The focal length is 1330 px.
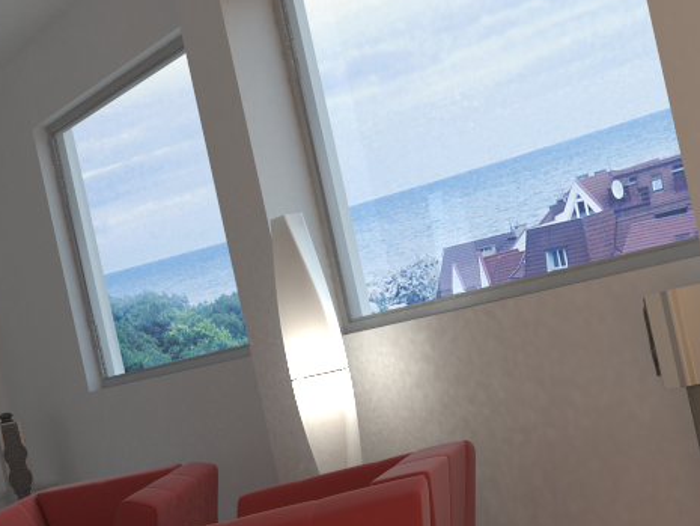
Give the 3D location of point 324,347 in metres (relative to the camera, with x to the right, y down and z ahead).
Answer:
(-0.11, 0.37, 5.91)

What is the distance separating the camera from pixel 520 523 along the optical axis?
18.5ft

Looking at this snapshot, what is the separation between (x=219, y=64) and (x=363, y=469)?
8.13ft

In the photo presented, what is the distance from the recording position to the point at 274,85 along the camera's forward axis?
6597mm

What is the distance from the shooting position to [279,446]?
21.8 ft

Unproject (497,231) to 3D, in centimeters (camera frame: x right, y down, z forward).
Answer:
(61, -13, 569)

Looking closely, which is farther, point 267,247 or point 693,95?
point 267,247

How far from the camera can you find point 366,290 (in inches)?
254

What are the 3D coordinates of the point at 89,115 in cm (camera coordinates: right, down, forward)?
(-165, -94, 844)

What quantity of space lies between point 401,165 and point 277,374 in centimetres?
122

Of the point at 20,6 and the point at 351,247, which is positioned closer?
the point at 351,247

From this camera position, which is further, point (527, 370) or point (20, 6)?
point (20, 6)

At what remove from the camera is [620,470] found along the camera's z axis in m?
5.16

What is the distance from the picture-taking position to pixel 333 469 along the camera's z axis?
5.93 metres

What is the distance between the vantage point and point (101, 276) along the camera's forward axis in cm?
864

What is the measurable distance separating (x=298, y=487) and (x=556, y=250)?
55.5 inches

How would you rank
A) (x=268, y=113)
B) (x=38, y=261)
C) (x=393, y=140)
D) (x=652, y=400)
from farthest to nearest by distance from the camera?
(x=38, y=261) → (x=268, y=113) → (x=393, y=140) → (x=652, y=400)

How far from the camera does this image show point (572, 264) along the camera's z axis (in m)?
5.39

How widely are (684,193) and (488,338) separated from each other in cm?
108

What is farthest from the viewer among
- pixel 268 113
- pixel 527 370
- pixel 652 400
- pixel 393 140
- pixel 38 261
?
pixel 38 261

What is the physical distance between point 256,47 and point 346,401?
184cm

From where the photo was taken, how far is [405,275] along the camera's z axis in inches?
244

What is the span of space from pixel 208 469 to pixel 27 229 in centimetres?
319
